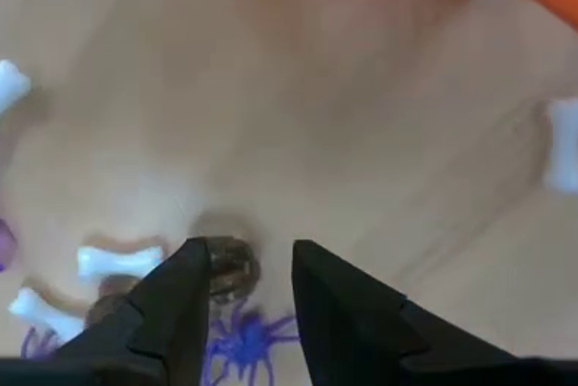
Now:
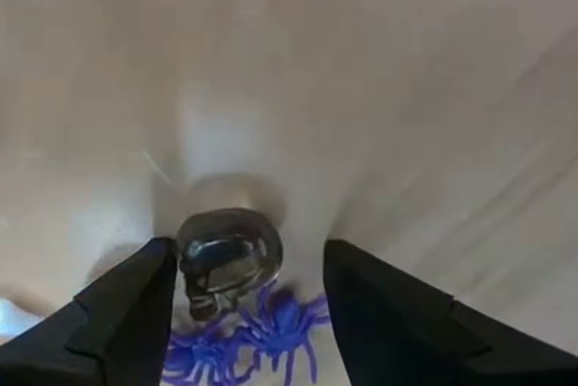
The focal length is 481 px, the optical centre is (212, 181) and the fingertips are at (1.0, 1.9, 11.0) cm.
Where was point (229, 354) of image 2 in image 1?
[207, 360]
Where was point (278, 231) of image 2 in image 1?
[258, 260]
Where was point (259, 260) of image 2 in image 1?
[242, 276]
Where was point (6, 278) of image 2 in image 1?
[39, 270]
